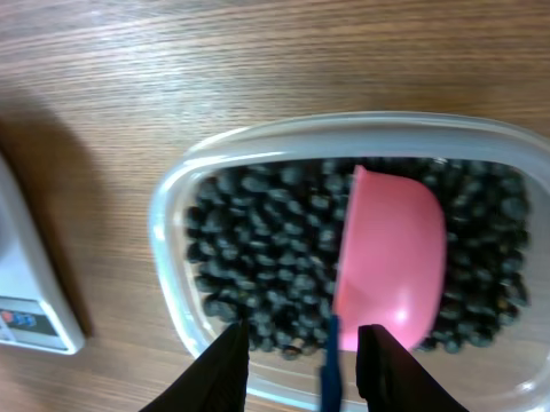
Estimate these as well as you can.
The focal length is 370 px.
To slide the bowl at pixel column 521, row 375 toward the centre of the photo, which side of it should I push, right or left? Answer in JSON. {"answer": "right"}
If this photo were rotated 180 degrees, which side would the scoop at pixel column 394, row 205 be on, left or right? Answer in JSON. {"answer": "left"}
